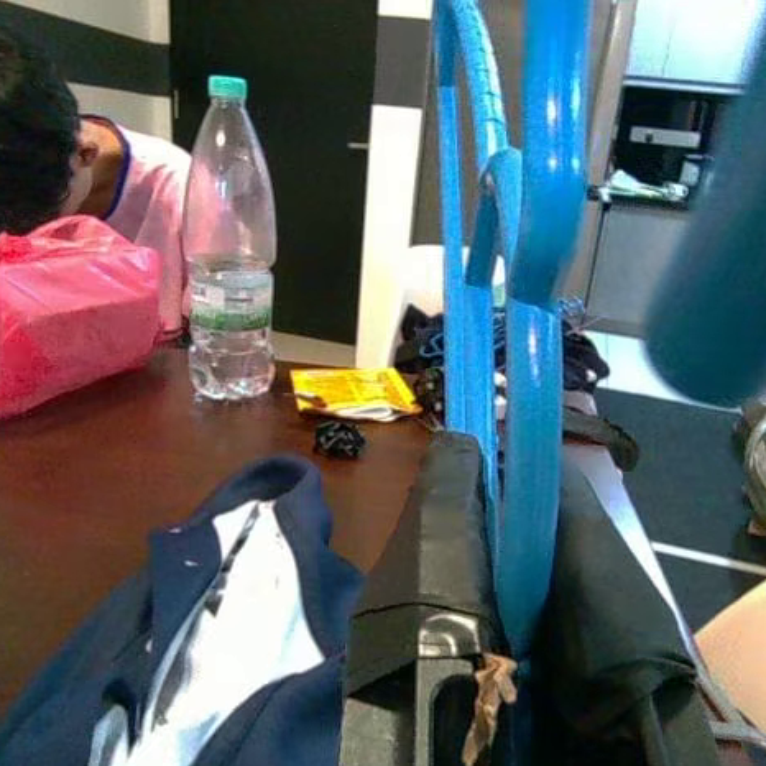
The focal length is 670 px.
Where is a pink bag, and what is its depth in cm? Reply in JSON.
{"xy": [58, 316], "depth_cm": 52.2}
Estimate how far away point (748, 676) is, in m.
0.44
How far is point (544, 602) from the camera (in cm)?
6.7
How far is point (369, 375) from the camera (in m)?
0.69
